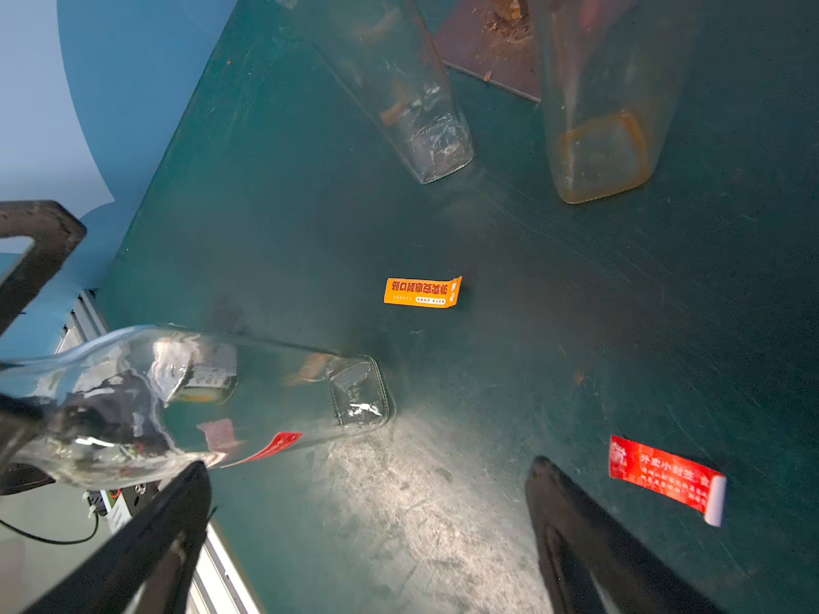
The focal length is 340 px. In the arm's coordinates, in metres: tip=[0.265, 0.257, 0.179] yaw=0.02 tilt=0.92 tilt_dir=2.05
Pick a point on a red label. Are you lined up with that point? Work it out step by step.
Red label: at (273, 445)
Going straight down, the gripper lands at: (489, 445)
Error right in the image ≈ -0.075 m
Error up in the image ≈ 0.004 m
Image right, in the arm's axes = (cos(yaw), sin(yaw)) = (cos(0.02), sin(0.02)) = (1.000, 0.020)
Image up, in the arm's axes = (-sin(yaw), cos(yaw)) = (-0.020, 1.000)
Move = error right × image right + error up × image up = -0.075 × (1.000, 0.020) + 0.004 × (-0.020, 1.000) = (-0.075, 0.003) m
Goal = tip + move = (0.265, 0.257) + (-0.075, 0.003) = (0.190, 0.260) m
Length of the move = √((-0.075)² + 0.003²) = 0.075 m
Lined up (within 0.02 m)? 0.075 ≥ 0.02, so no
